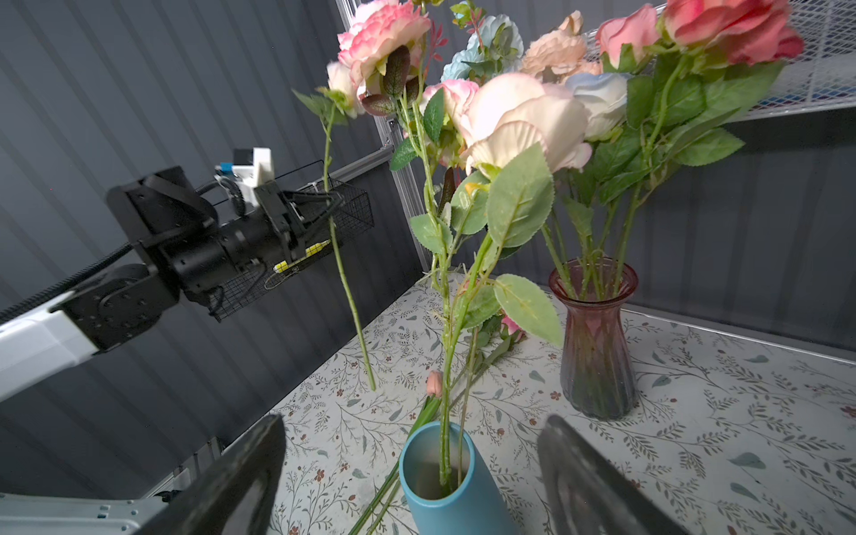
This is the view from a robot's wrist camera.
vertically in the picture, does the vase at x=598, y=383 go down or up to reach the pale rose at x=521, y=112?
up
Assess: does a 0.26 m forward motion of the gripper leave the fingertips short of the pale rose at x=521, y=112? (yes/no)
no
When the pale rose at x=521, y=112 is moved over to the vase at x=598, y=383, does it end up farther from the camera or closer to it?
farther
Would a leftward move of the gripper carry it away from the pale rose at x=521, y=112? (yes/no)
yes
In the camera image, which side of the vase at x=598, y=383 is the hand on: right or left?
left
